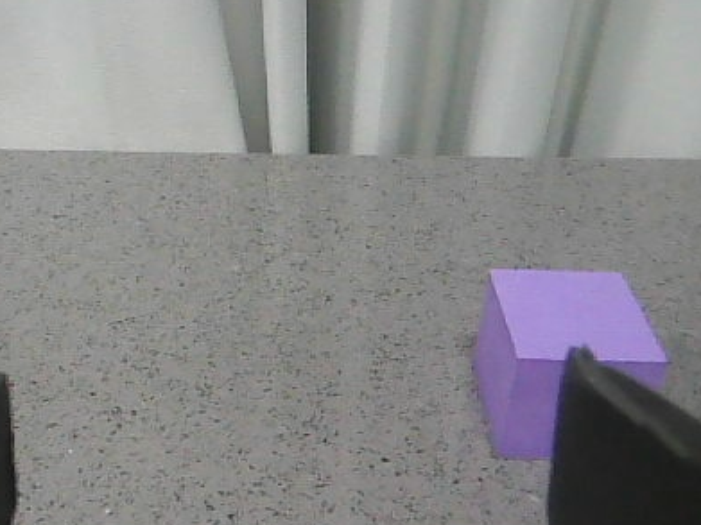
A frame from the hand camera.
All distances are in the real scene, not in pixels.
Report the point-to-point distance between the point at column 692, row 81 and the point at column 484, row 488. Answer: They're about 35.3 cm apart.
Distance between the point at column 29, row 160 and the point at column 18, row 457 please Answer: The distance is about 26.3 cm.
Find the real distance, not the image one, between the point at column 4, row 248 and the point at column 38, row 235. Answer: 2.1 cm
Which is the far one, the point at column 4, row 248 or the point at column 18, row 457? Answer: My answer is the point at column 4, row 248.
